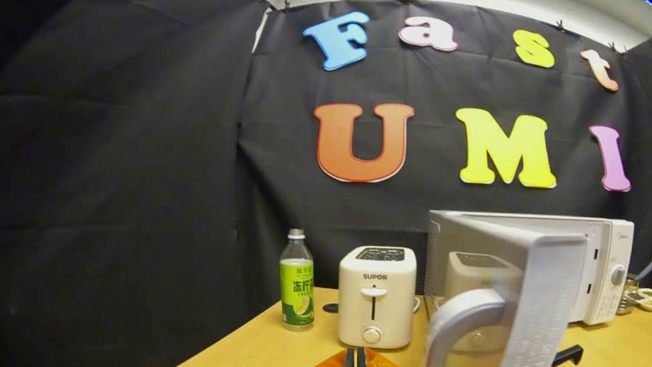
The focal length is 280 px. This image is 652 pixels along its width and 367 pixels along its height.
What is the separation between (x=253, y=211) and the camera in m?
0.870

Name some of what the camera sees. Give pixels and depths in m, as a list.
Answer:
- toaster (376, 296): 0.343 m
- bottle (296, 281): 0.435 m
- microwave oven (590, 260): 0.277 m

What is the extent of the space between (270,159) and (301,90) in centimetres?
29.5

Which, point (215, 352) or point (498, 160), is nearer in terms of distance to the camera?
point (215, 352)

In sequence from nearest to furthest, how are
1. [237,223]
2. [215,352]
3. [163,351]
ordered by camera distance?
[215,352]
[163,351]
[237,223]

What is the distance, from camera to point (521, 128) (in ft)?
2.279

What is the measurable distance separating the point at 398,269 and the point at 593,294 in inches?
15.30

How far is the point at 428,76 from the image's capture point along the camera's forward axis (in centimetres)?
81.4

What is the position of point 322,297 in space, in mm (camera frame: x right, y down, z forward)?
(-15, 314, 608)

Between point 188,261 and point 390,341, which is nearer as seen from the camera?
point 390,341

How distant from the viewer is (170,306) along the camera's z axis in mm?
598

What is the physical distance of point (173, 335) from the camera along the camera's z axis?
0.571 metres

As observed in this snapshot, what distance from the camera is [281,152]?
2.836ft

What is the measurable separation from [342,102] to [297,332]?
0.756 m

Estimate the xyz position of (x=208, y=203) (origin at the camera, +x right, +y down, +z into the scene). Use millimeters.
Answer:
(-357, 55, 766)

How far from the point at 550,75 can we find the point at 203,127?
4.041ft

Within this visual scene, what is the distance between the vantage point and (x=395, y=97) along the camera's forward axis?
2.697 feet

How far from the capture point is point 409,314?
34.6 cm
